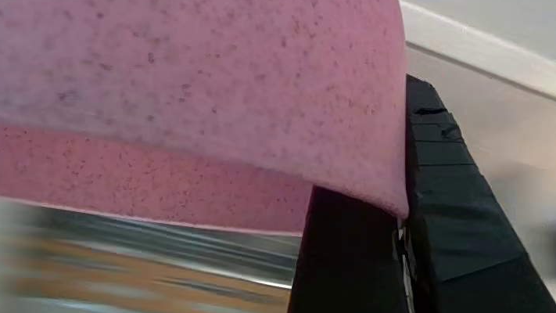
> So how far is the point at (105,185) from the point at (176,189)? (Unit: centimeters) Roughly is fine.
Roughly 2 cm.
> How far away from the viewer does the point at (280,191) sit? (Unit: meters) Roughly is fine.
Depth: 0.17 m.
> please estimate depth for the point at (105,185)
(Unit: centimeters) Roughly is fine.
Looks like 18 cm.
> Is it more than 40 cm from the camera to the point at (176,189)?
no
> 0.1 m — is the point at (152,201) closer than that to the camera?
no
